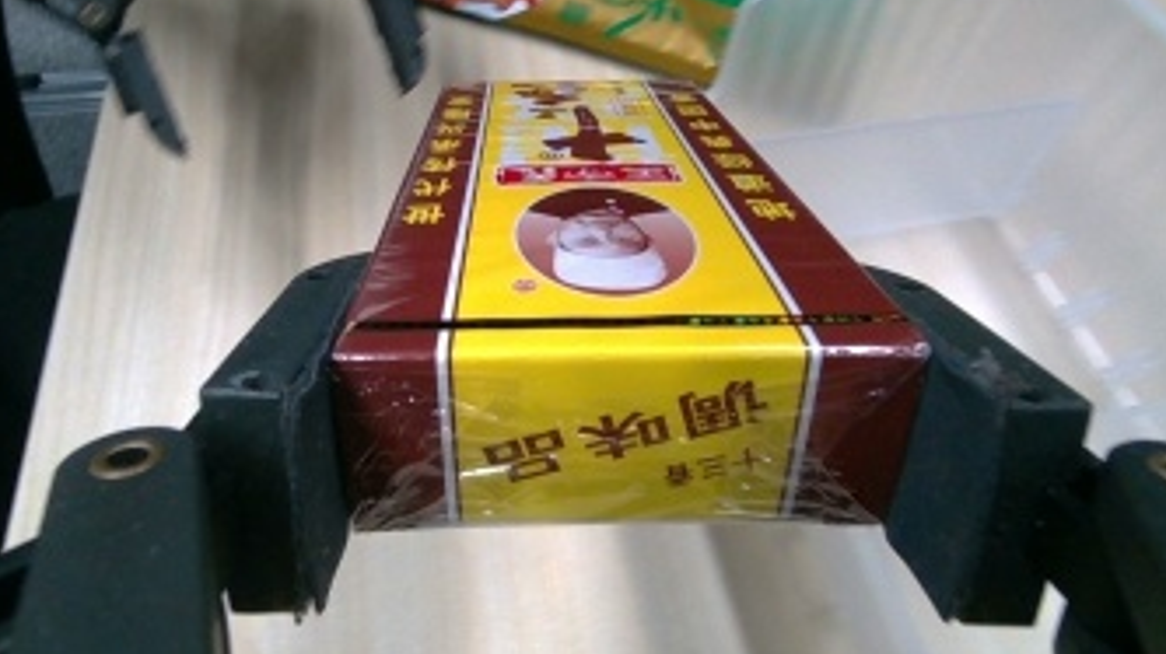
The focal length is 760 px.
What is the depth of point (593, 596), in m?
0.219
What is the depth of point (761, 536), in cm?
23.0
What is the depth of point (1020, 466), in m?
0.065
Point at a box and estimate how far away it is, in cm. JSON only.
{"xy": [628, 354], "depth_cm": 7.2}
